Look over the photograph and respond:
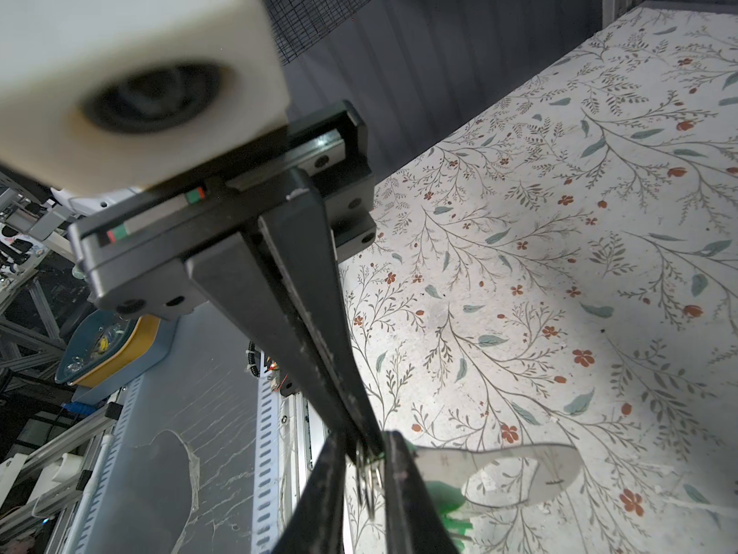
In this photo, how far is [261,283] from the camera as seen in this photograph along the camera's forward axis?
0.093 metres

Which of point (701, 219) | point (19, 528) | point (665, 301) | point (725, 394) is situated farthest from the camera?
point (19, 528)

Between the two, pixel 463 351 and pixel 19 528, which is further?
pixel 19 528

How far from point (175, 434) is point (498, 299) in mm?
546

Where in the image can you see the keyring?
(514, 474)

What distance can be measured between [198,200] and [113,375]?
78.8cm

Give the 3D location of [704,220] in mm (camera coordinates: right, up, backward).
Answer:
(328, 52, -307)

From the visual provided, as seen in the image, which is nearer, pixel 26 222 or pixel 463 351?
pixel 463 351

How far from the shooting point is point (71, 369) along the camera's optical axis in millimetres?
698

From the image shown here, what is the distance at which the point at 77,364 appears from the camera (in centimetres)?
70.4

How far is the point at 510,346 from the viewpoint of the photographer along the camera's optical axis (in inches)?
13.08

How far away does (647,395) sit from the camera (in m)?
0.257

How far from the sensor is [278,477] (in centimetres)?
38.2

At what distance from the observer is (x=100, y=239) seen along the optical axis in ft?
0.300

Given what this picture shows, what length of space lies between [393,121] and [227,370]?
0.548 metres

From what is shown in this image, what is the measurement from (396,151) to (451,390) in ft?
1.639

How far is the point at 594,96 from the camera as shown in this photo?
46.9 centimetres

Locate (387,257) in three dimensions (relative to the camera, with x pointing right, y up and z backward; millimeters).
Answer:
(28, 30, -504)
